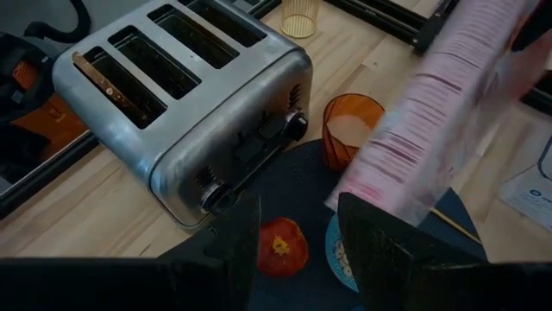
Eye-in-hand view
gripper lateral delta to the copper cup seen at 349,130: right: 3.6 inches
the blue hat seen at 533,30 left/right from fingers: blue hat not found
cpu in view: false
